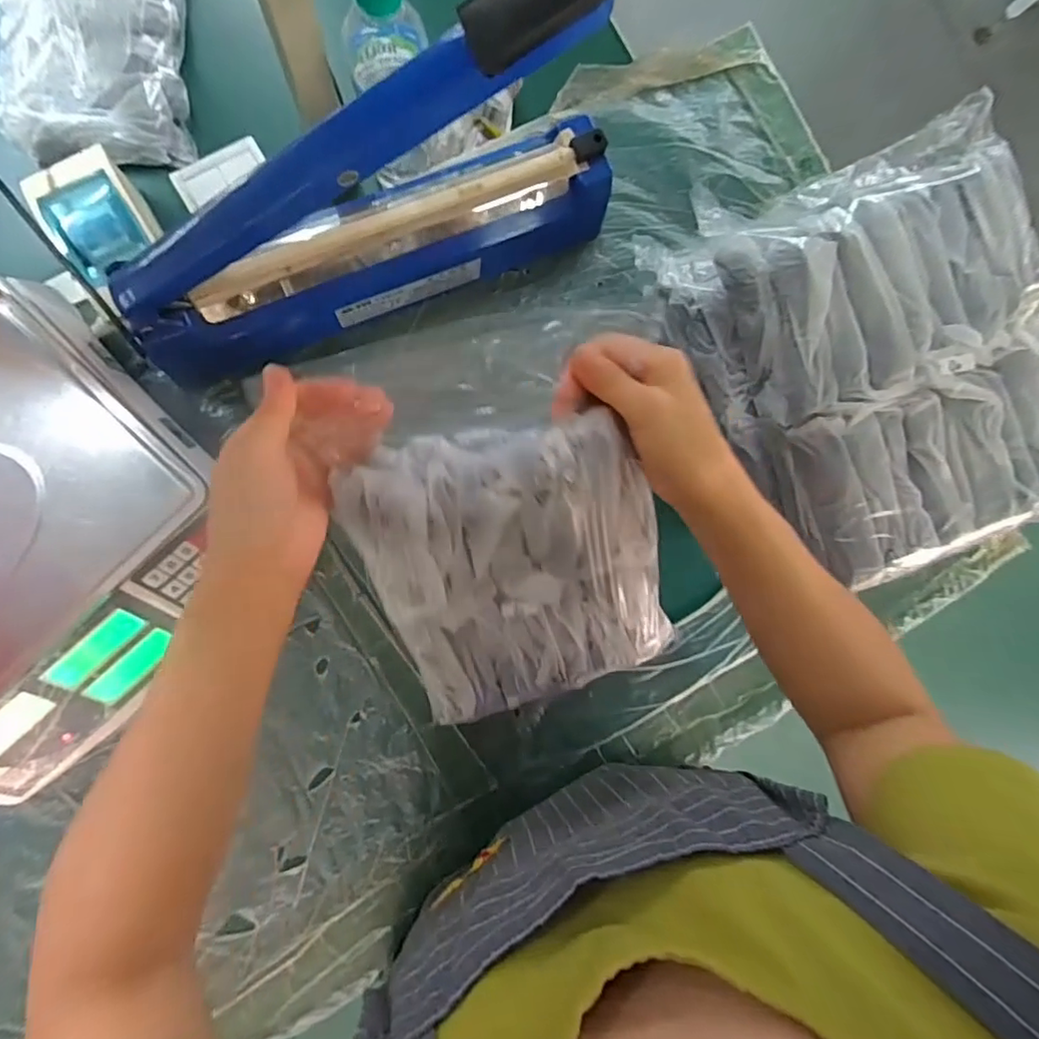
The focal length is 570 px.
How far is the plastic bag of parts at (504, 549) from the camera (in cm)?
38.6
